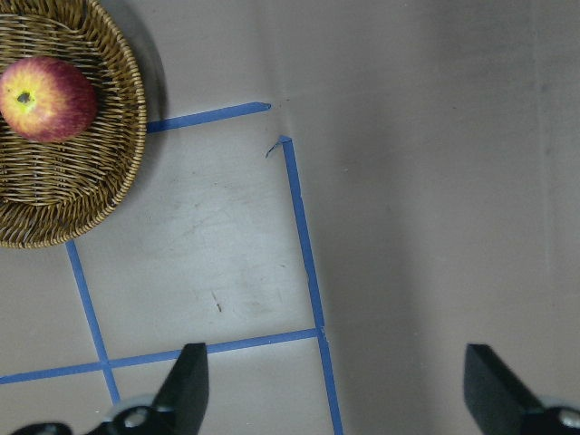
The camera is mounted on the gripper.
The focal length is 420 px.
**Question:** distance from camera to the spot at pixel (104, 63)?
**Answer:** 38.3 centimetres

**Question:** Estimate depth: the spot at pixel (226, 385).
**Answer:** 45.4 centimetres

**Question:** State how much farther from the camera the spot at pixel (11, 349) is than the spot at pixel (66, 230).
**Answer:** 6.1 centimetres

